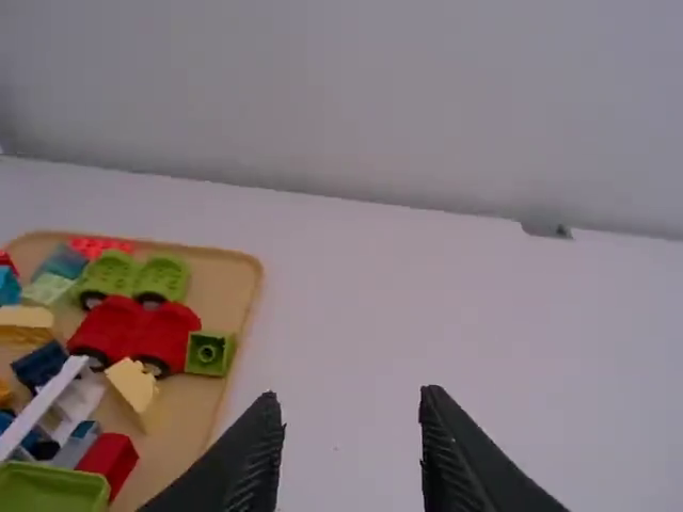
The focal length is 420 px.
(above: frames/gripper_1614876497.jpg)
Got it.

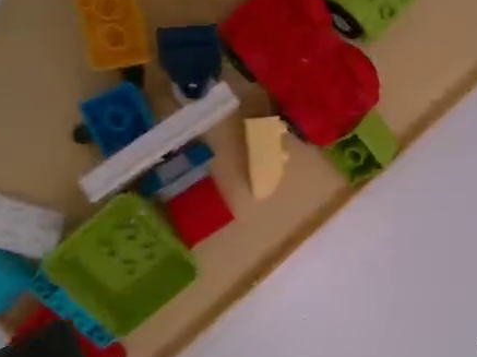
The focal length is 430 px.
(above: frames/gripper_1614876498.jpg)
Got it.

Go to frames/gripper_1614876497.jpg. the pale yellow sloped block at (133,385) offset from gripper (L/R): Left by 6.2 inches
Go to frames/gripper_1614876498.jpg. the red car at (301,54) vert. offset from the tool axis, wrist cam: Up by 1.3 inches
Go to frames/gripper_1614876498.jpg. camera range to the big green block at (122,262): 9.6 inches
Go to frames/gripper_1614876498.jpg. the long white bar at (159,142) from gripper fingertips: 6.4 inches
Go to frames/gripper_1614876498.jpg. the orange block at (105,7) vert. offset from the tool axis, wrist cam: Up by 2.3 inches
